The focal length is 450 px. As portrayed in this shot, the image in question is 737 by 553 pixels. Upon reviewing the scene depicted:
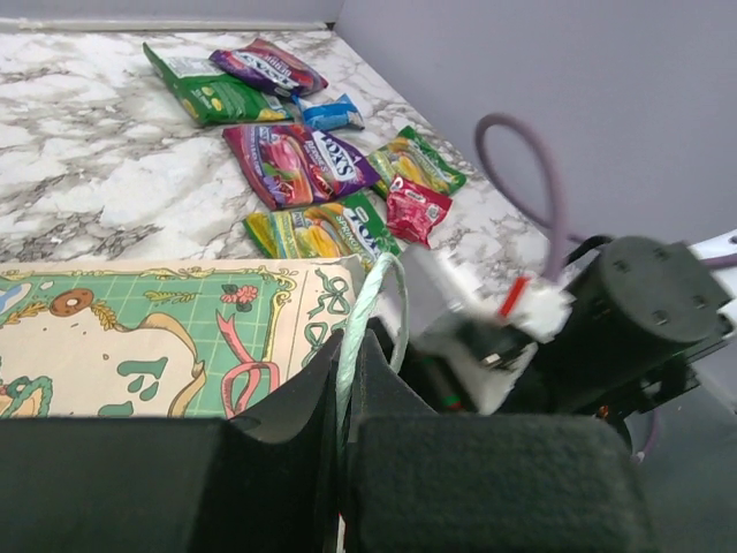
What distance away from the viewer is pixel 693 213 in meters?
0.659

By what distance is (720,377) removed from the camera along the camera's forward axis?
28.26 inches

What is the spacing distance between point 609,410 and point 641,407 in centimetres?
1.9

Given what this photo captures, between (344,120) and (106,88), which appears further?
(344,120)

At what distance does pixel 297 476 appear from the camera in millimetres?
49

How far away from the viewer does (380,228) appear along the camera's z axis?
1.881 ft

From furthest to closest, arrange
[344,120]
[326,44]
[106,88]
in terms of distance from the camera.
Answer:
[326,44], [344,120], [106,88]

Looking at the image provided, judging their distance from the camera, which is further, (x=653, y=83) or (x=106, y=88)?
(x=653, y=83)

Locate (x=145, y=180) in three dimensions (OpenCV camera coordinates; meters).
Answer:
(-0.246, -0.111, 0.485)

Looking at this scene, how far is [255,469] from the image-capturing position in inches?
1.62

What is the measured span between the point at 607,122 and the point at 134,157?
66.1 cm

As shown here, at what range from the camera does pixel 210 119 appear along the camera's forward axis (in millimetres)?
558

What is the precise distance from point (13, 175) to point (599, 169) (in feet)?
2.515

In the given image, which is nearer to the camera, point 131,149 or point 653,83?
point 131,149

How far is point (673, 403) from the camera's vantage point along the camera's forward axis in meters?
0.646

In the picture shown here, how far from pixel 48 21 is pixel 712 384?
1.089 metres

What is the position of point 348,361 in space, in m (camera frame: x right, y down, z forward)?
(-0.006, 0.019, 0.112)

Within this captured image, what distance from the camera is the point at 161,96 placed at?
57.3 cm

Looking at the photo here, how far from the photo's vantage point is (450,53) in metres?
0.801

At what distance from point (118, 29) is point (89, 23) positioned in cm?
3.5

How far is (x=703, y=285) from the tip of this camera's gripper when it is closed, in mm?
173

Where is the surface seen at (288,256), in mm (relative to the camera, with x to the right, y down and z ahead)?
(-89, -28, 478)

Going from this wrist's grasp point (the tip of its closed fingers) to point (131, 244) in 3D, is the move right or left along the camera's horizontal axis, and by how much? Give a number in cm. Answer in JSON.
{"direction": "left", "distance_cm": 22.6}

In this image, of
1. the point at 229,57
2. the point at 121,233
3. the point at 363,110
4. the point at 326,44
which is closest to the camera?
the point at 121,233

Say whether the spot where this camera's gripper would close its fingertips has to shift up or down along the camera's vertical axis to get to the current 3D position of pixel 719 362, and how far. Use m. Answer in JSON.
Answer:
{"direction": "down", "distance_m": 0.109}

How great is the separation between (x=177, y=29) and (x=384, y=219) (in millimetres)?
437

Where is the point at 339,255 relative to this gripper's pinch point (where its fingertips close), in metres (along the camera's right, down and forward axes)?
(-0.030, -0.049, 0.350)
